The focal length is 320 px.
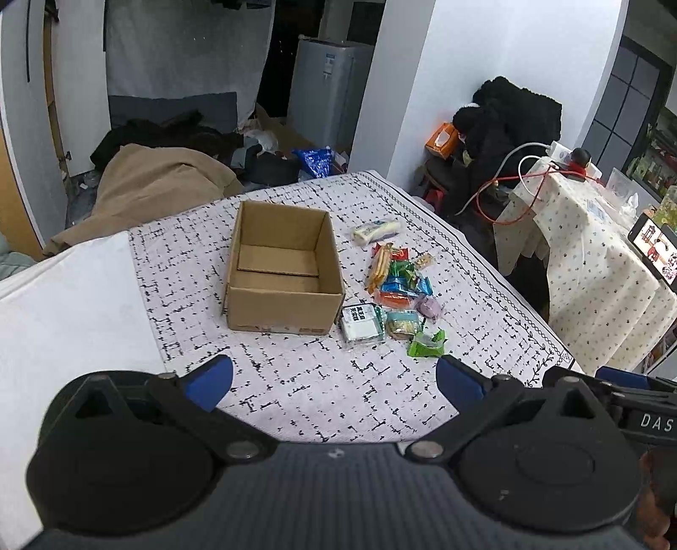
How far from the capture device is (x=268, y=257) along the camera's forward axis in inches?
22.16

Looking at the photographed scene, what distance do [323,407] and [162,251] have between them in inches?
16.02

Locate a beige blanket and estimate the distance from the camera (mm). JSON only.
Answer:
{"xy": [148, 186], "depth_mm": 741}

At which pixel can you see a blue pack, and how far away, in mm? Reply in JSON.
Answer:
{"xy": [402, 288], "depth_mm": 549}

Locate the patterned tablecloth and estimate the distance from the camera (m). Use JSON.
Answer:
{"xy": [296, 381], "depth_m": 0.419}

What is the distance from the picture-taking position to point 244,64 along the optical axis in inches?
65.66

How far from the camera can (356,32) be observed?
1.512 metres

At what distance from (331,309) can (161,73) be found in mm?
1933

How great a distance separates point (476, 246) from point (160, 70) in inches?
78.20

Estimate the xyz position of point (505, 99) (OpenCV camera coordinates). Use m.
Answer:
(0.686, -0.725, 0.966)

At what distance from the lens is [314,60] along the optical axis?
1395 mm

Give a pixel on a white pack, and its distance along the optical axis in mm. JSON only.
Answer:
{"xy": [360, 324], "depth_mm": 486}

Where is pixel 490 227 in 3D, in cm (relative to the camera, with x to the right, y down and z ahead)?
(55.4, -18.8, 100.8)

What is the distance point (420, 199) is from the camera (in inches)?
45.86

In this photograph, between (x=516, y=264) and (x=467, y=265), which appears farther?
(x=516, y=264)

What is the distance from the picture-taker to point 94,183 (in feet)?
4.568

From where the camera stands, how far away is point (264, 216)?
0.538 metres

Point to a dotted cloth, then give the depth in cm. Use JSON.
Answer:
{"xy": [593, 271], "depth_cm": 46.1}

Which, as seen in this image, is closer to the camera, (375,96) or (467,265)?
(467,265)

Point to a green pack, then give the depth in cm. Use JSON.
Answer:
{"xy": [425, 344], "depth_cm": 46.7}

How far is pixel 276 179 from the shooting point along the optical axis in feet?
5.102

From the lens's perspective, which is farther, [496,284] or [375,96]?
[375,96]

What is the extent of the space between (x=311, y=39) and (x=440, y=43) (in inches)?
36.31
